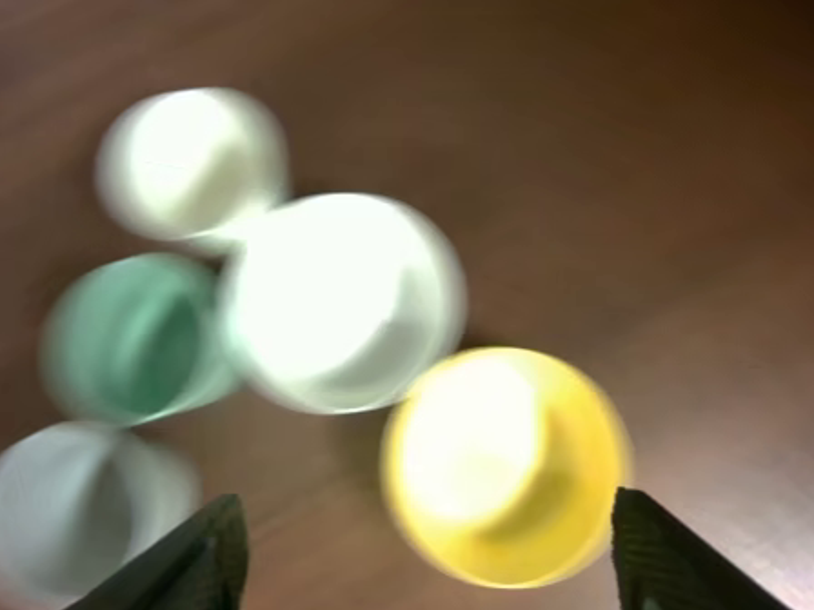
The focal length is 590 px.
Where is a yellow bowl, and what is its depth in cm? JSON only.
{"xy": [507, 447], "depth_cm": 34.6}
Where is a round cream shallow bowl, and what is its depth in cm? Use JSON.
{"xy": [193, 164], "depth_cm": 32.2}
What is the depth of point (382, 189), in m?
0.376
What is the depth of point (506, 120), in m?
0.387
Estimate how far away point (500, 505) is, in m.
0.339
